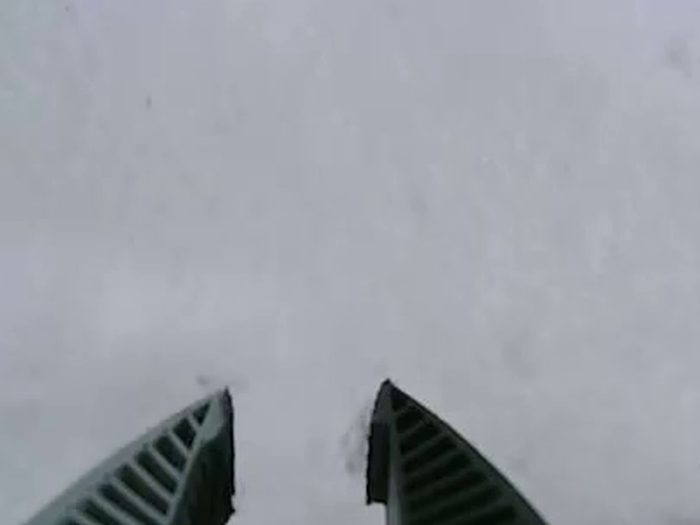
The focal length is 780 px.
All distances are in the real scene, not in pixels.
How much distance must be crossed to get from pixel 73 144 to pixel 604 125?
113mm

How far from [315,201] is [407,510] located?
3.19 inches

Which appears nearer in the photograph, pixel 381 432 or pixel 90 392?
pixel 381 432

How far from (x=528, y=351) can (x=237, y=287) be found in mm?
68

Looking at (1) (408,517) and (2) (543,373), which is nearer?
(1) (408,517)

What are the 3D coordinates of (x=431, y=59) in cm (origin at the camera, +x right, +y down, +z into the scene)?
(1.7, -4.3, 16.9)

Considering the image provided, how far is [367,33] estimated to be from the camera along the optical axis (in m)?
0.165

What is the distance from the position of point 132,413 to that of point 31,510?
0.098 ft

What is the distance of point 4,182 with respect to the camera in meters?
0.155

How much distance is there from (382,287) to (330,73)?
0.156 ft

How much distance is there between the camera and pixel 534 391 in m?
0.186

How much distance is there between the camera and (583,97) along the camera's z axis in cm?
17.7

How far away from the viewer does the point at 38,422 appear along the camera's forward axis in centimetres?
16.3

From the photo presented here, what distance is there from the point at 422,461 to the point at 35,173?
9.8cm

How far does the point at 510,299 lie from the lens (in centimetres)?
18.2

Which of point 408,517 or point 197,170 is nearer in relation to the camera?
point 408,517

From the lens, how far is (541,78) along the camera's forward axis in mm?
174

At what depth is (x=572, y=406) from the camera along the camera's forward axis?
0.189 meters

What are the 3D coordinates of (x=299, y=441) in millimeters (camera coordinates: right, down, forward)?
(-11, 40, 176)

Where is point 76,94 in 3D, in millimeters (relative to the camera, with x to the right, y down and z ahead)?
(-55, -34, 155)

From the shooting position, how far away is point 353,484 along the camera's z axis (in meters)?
0.179
